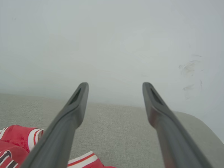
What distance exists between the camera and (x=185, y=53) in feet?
1.757

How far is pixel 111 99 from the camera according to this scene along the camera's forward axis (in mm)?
640

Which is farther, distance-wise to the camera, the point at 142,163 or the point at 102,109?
the point at 102,109

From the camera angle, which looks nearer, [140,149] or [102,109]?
[140,149]

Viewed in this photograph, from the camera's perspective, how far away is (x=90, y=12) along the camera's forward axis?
50.8 cm

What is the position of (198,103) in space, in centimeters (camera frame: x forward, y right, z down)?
(61.3, 39.7, 8.8)

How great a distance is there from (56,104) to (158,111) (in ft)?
1.361

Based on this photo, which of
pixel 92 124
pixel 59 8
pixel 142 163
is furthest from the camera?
pixel 59 8

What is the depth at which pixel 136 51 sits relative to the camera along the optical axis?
0.549 meters

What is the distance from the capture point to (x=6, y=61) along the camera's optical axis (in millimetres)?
613

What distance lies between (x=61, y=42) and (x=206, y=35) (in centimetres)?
58.0

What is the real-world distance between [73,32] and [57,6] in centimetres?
11.0

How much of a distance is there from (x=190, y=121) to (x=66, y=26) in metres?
0.567

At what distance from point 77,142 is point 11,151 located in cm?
12.7

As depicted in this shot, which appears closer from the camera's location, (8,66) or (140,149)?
(140,149)

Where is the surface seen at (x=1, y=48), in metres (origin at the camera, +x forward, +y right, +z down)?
(0.591, -0.493, -0.160)

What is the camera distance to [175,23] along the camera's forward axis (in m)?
0.499

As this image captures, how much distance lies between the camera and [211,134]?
0.374 m

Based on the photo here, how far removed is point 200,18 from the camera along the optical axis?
0.484 metres

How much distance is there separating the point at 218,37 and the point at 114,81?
1.482 feet

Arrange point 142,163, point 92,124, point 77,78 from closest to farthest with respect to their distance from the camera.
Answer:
point 142,163 < point 92,124 < point 77,78

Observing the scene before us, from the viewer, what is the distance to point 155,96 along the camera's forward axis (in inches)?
3.50

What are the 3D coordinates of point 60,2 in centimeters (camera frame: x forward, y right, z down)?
(50.4, -19.6, -31.2)
